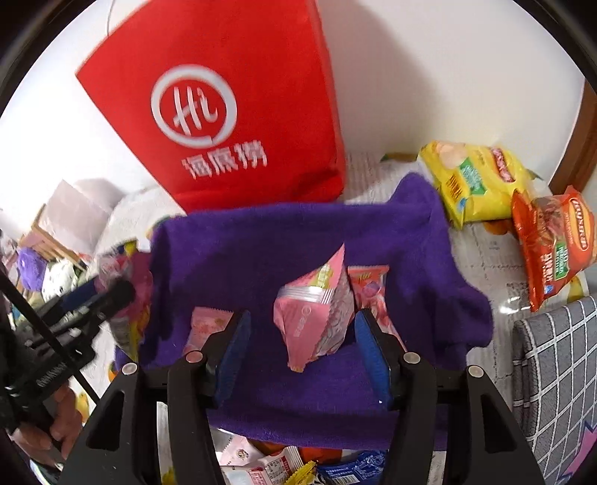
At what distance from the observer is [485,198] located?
0.591 ft

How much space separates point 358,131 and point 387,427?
1.116ft

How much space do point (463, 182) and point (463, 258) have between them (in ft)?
0.262

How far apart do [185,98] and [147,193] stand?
334 millimetres

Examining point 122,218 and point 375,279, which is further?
point 122,218

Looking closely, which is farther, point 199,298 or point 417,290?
point 199,298

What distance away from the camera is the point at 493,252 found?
7.61 inches

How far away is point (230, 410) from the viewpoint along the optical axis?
0.152m

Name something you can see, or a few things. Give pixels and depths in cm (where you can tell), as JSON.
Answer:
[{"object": "orange-red snack bag", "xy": [552, 243]}, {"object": "purple towel", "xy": [291, 245], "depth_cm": 23.9}, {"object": "yellow chip bag", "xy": [474, 179], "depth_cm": 18.1}, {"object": "flat pink sachet", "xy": [205, 324], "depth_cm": 20.1}, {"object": "pale pink snack packet", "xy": [313, 317], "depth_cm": 13.1}, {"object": "red-topped pink sachet", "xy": [369, 294], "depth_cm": 17.9}]

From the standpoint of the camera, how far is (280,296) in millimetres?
157

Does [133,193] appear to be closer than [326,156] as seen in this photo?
No

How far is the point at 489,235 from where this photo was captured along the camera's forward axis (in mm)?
204

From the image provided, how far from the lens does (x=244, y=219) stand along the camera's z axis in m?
0.240

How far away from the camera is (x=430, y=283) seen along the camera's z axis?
0.591 ft

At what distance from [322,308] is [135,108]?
9.39 inches

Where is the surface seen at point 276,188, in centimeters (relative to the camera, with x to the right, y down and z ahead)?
(-2.8, -7.0, 23.7)

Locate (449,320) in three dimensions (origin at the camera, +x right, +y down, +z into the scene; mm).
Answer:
(115, 52, 148)

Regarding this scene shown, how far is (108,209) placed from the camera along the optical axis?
1.341ft
